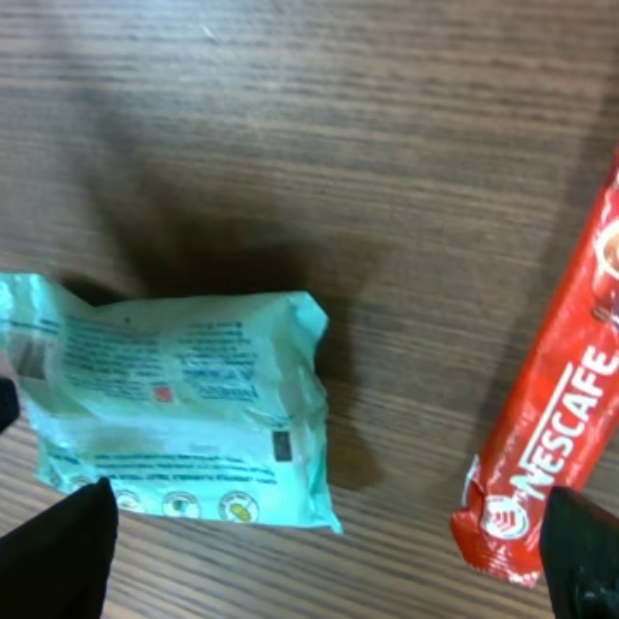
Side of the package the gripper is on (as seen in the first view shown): right
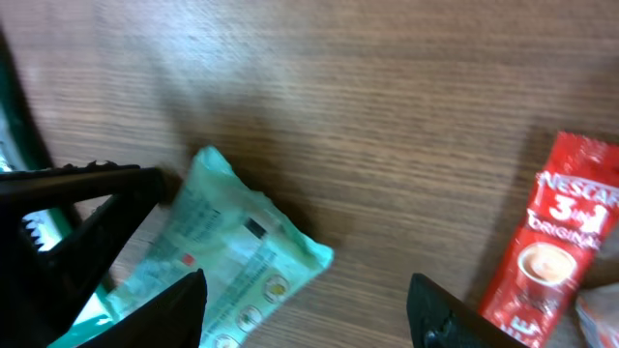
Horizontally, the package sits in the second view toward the right.
